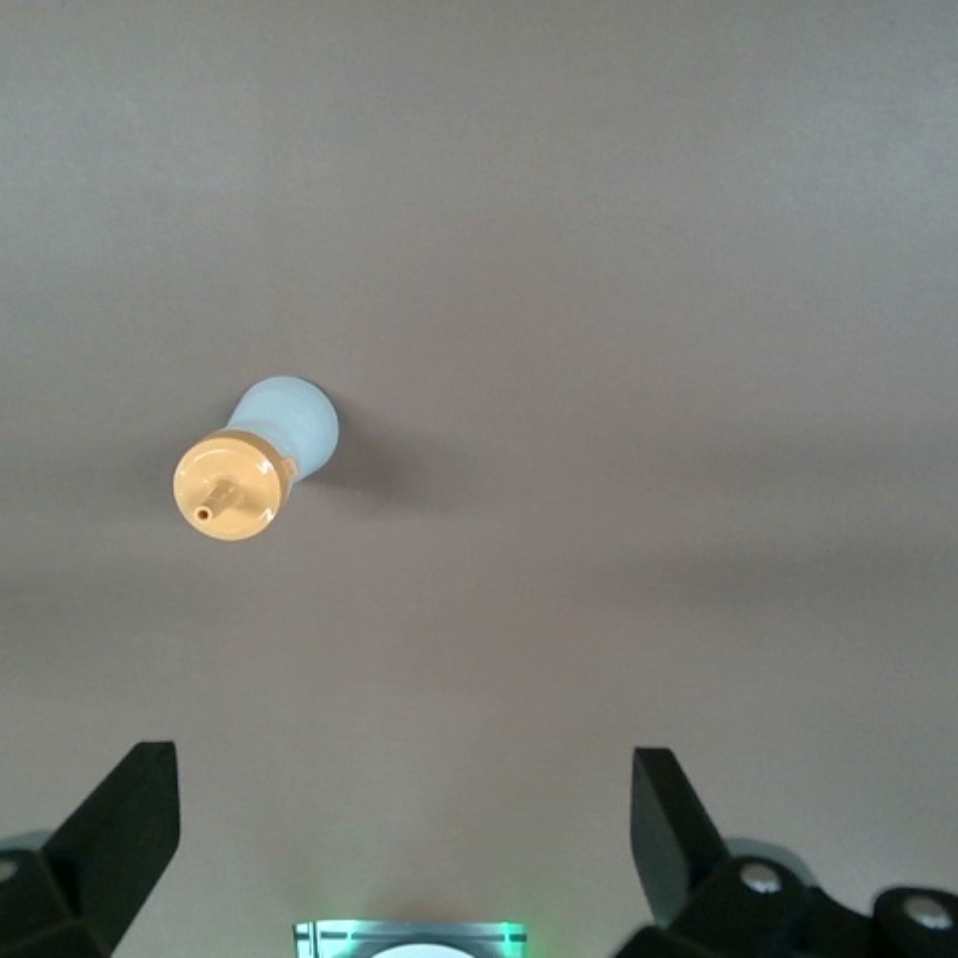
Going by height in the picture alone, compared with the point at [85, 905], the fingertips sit higher.
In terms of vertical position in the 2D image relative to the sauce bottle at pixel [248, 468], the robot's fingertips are further down.
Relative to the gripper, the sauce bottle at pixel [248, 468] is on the left.
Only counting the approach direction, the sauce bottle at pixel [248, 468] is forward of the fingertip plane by 21.9 cm.
